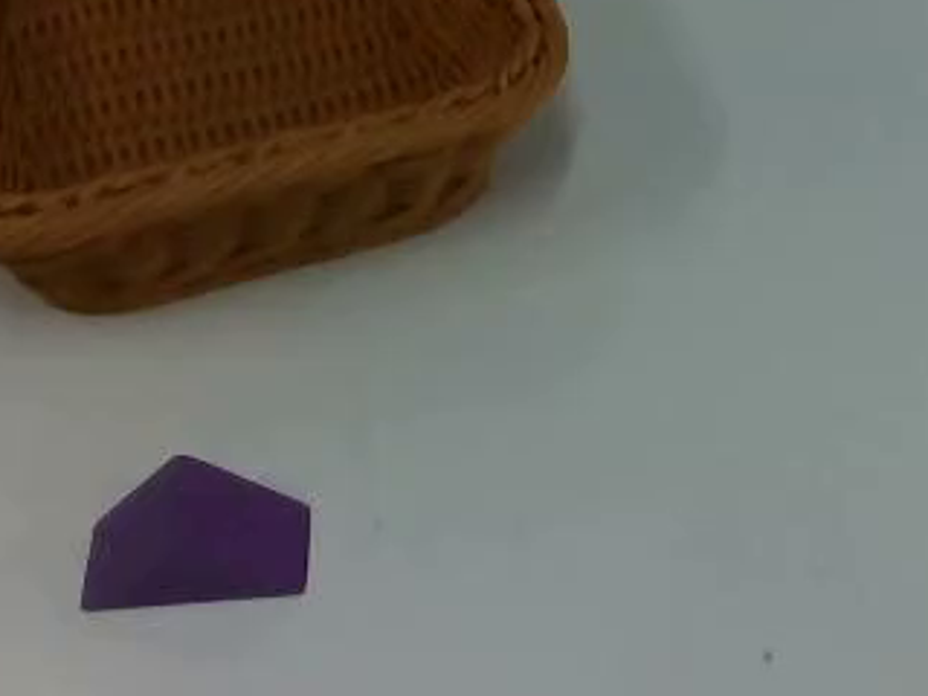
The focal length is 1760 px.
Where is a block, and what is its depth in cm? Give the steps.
Pixel: (198, 540)
Edge pixels: (94, 533), (311, 533)
Size in pixels = 311 - 94 = 217 px
Actual size ~ 5.9 cm
Depth = focal length * actual size / size in pixels = 1760 * 5.9 / 217 = 47.9 cm
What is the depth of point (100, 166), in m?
0.567
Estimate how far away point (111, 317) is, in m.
0.530
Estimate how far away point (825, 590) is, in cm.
45.9
